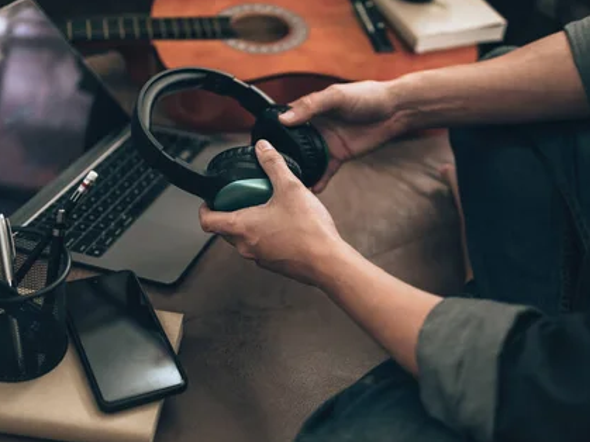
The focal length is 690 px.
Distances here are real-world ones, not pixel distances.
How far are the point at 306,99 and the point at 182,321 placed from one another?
31 centimetres

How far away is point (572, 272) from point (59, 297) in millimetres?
611

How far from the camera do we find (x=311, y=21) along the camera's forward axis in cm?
137

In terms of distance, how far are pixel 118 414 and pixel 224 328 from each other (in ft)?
0.58

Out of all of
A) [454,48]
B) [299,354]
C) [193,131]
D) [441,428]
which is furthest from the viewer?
[454,48]

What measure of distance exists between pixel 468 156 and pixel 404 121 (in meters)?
0.10

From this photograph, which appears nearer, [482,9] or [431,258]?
[431,258]

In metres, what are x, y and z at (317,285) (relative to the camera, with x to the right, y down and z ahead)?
(0.02, 0.07, 0.72)

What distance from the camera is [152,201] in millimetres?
956

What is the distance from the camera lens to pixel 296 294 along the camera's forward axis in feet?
2.88

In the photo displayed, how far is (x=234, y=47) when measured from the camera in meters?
1.26

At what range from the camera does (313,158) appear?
803mm

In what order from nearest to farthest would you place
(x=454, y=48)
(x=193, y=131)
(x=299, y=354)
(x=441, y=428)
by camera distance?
(x=441, y=428)
(x=299, y=354)
(x=193, y=131)
(x=454, y=48)

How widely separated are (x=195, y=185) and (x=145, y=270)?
0.63ft

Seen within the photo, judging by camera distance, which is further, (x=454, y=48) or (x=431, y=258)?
(x=454, y=48)

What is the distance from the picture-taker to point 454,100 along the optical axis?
3.19 ft

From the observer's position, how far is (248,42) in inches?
50.7

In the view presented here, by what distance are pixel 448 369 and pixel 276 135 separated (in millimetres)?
348

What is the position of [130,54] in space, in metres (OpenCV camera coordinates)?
(-0.29, -0.29, 1.21)

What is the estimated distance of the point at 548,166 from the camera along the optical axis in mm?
922

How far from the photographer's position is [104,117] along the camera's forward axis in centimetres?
102

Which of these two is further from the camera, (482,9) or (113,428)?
(482,9)

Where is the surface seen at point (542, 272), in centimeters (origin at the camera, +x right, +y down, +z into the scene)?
(32, 7, 88)
